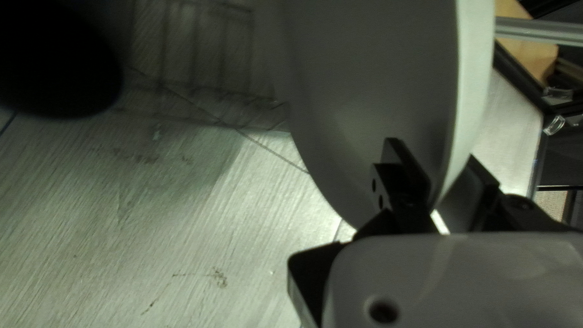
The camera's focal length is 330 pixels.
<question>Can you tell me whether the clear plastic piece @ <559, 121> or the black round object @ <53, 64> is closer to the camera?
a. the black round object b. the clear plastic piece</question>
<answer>a.</answer>
